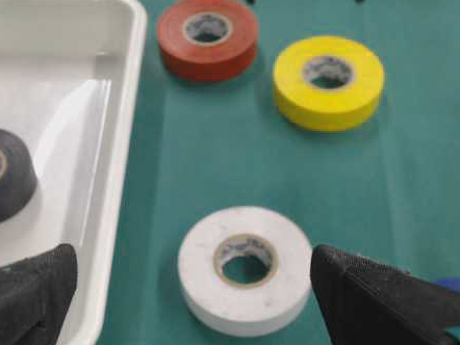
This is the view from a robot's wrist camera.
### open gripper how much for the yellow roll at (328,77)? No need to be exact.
About 3 inches

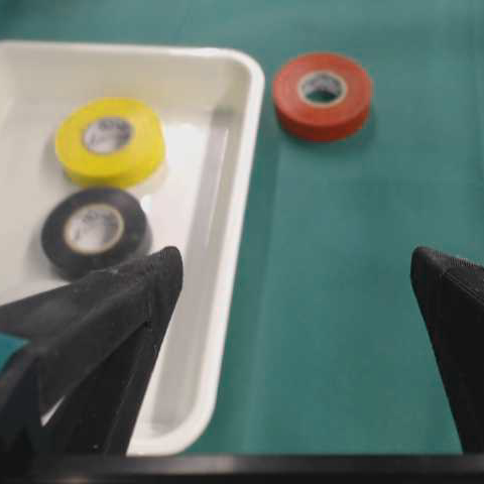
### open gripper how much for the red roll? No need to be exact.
About 3 inches

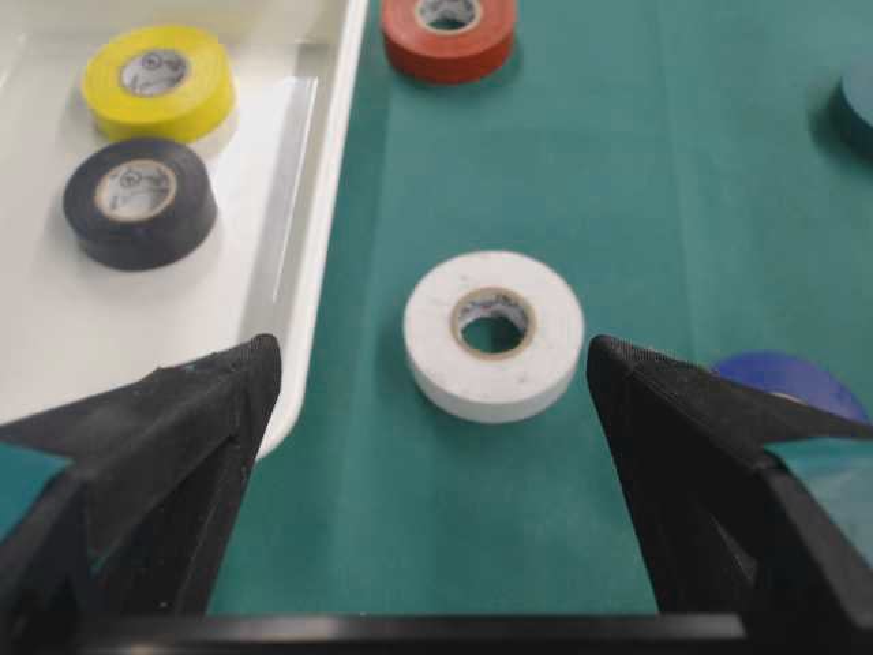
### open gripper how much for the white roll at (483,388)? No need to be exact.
About 3 inches

